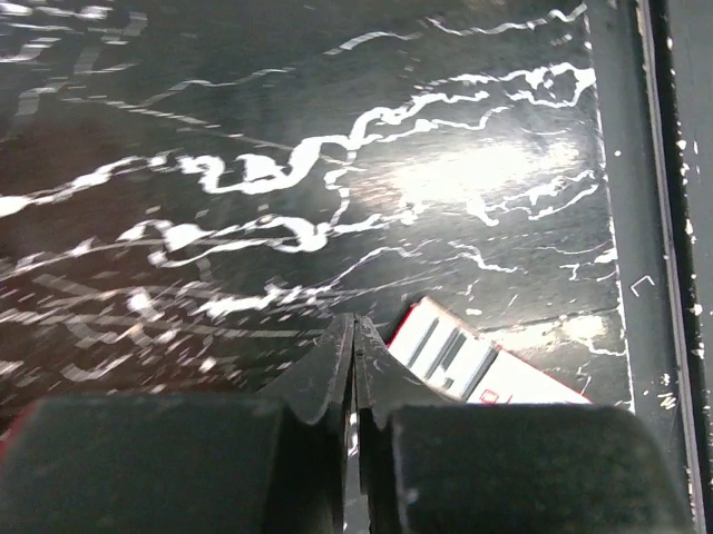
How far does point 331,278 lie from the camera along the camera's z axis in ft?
0.85

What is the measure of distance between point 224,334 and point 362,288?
0.291 feet

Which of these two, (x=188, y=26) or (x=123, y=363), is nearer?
(x=188, y=26)

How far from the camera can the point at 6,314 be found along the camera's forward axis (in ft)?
0.86

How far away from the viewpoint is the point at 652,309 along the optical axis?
272 millimetres

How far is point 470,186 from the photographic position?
255 millimetres

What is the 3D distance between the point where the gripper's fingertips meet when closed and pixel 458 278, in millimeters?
128

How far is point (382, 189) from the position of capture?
255mm

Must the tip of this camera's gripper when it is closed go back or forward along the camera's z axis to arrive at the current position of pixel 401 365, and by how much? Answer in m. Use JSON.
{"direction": "back", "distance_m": 0.050}

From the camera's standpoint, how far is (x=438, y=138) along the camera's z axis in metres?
0.25

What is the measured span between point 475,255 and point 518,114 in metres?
0.09

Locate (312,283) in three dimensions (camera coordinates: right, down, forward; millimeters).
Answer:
(-27, 7, 261)

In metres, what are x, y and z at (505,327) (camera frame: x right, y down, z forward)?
(0.090, 0.034, 0.264)

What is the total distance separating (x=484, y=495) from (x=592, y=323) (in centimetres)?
27.1

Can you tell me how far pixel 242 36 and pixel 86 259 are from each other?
0.528 feet

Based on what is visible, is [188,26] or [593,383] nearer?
[188,26]

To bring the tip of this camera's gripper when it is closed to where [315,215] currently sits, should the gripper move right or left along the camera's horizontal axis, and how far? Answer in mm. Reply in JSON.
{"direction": "left", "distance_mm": 23}

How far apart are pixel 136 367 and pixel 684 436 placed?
0.36m

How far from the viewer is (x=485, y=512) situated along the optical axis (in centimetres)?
2.9

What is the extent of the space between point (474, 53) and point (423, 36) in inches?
1.20

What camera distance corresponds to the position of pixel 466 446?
32 mm

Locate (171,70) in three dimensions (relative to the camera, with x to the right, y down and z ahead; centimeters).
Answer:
(-10.7, -11.5, 24.7)

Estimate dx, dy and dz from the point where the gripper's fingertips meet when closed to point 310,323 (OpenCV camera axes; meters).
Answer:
(-0.027, 0.012, 0.115)

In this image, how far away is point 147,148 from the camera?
9.92 inches
